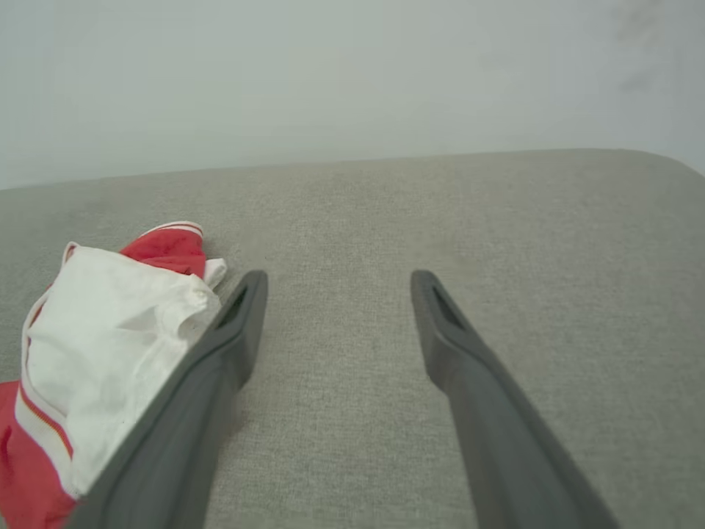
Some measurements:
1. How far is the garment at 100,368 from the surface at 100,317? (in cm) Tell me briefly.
Roughly 3.1 cm.
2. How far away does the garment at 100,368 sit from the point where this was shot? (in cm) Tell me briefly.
16.4 cm from the camera.
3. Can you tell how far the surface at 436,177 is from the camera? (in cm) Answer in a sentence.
The camera is 39.4 cm from the surface at 436,177.
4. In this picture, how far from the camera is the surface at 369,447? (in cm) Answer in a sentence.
The surface at 369,447 sits about 19.3 cm away.
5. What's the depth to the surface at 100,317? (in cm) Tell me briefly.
18.1 cm, roughly.
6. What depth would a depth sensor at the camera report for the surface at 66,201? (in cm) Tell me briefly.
44.2 cm, roughly.
